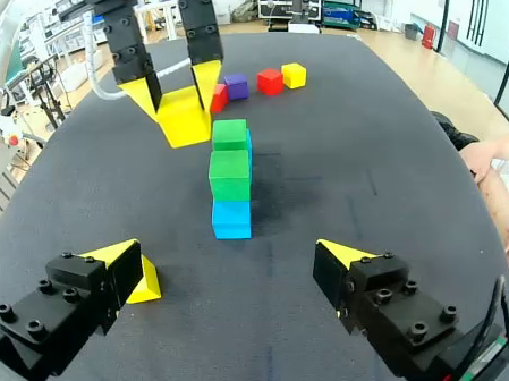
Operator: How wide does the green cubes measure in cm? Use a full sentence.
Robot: A grasp on the green cubes requires a jaw opening of about 2.9 cm.
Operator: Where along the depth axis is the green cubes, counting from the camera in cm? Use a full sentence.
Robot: The distance between the lens and the green cubes is 17.6 cm.
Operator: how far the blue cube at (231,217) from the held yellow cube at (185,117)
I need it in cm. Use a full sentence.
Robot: The direct distance between the blue cube at (231,217) and the held yellow cube at (185,117) works out to 8.4 cm.
